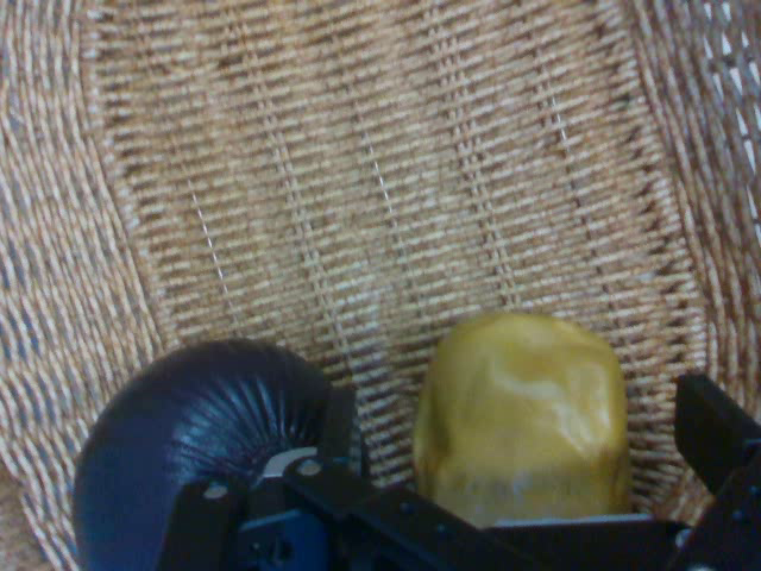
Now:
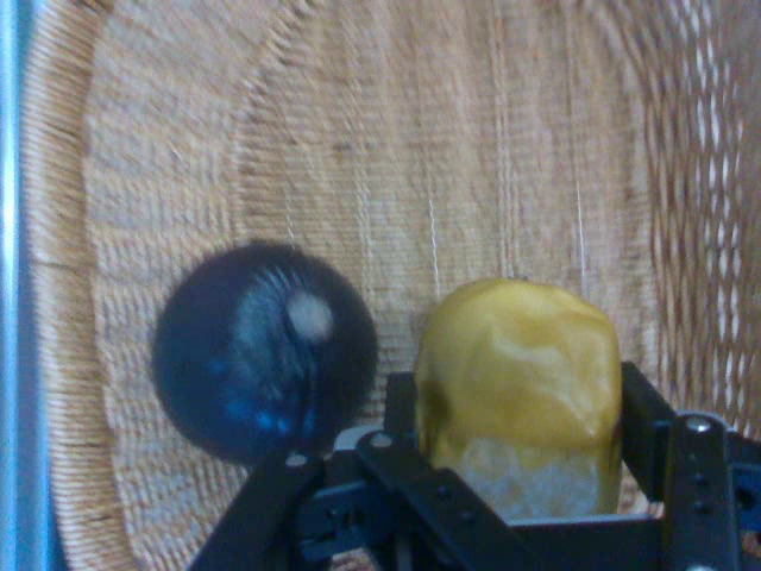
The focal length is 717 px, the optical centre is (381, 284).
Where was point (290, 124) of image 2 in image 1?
[157, 50]
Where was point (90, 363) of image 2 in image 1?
out of view
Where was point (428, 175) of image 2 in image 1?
[346, 73]
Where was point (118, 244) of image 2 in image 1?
out of view
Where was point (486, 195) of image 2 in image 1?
[424, 81]
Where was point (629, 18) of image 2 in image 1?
out of view
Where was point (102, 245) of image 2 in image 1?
out of view
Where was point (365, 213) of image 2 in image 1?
[280, 140]
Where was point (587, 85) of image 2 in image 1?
out of view
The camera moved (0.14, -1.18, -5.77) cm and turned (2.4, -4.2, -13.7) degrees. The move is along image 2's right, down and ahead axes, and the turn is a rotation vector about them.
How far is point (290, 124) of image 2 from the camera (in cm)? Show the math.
In image 1: (157, 50)
Lens distortion: small
With the camera's turn undone = (157, 50) rotated by (-2.4, 4.2, 13.7) degrees = (272, 48)
Disparity in y = 48 - 124 = -76 px
Pixels from centre = 48 - 284 = -236 px
Depth = (focal length * move down - pixels from centre * move ahead) / disparity = (717 * (-1.18) - (-236) * (-5.77)) / (-76) = (-846.06 - 1361.72) / (-76) = -2207.78 / (-76) = 29.0 cm
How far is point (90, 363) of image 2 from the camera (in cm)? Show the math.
In image 1: out of view, so can't triangulate
Depth by eye ~ 28.5 cm
